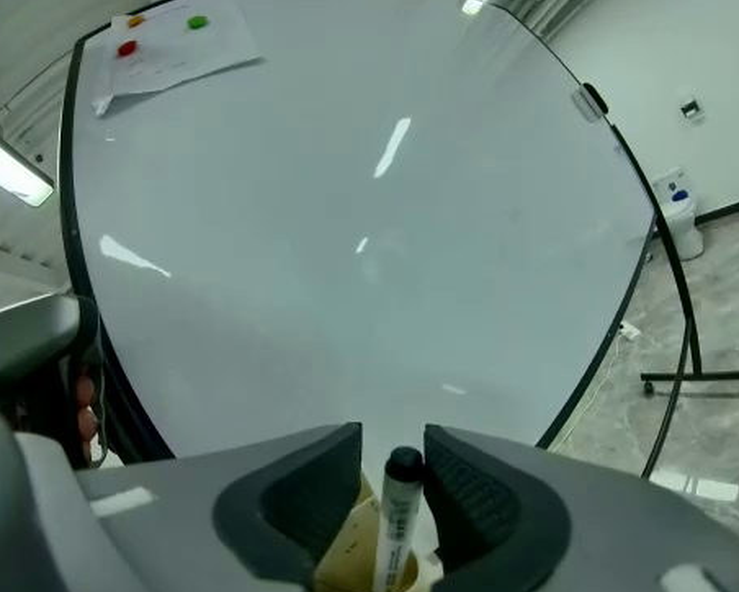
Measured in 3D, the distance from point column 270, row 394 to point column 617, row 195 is 73.2cm.
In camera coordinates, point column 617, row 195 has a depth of 38.1cm.
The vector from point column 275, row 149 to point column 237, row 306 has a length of 14.4cm.
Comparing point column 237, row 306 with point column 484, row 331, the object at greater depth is point column 484, row 331.
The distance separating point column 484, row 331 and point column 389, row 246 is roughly 12.2cm.
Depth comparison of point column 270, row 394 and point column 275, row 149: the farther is point column 275, row 149.
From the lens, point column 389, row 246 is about 21.3cm away.
